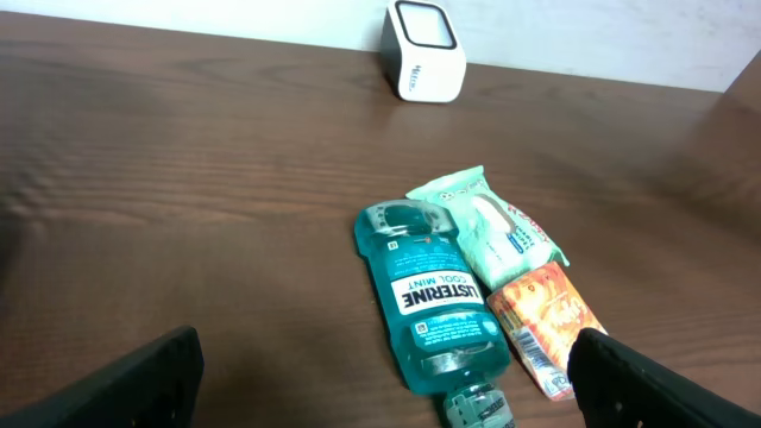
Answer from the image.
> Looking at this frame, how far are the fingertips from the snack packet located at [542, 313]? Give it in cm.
Measured from the fingertips, the snack packet located at [542, 313] is 17.5 centimeters away.
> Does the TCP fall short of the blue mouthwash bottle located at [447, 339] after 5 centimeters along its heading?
Yep
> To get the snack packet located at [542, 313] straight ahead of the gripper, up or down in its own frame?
For pointing at the snack packet located at [542, 313], the required vertical shift in gripper coordinates is down.
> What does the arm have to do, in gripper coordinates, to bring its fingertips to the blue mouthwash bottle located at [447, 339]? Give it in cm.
The hand-frame displacement from the fingertips to the blue mouthwash bottle located at [447, 339] is 3.6 centimeters right, 8.2 centimeters down and 8.9 centimeters forward.
